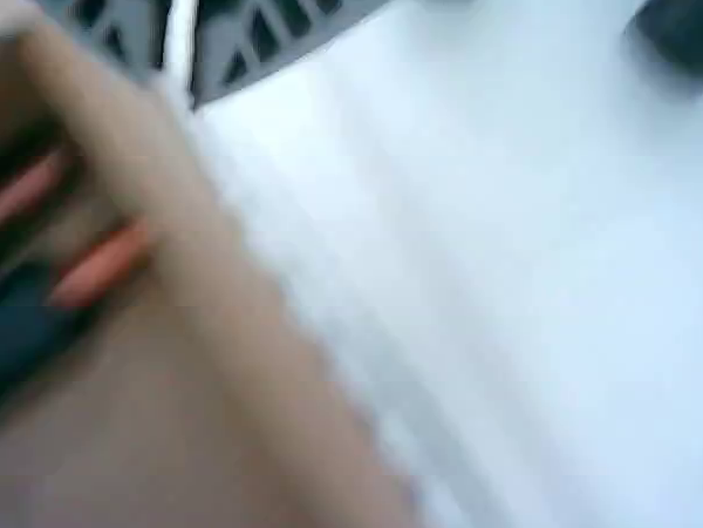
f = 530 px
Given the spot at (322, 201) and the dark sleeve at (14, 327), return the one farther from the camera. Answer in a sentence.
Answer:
From the camera's viewpoint, the farther of the spot at (322, 201) and the dark sleeve at (14, 327) is the spot at (322, 201).
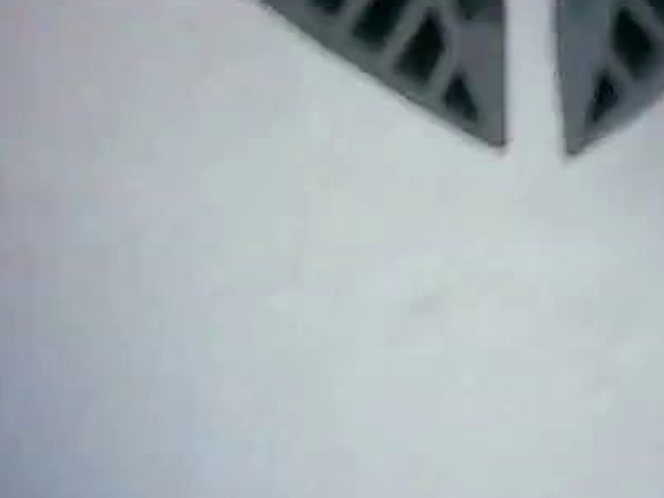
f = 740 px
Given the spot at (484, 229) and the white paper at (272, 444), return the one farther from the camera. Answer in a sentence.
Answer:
From the camera's viewpoint, the farther of the spot at (484, 229) and the white paper at (272, 444) is the spot at (484, 229).
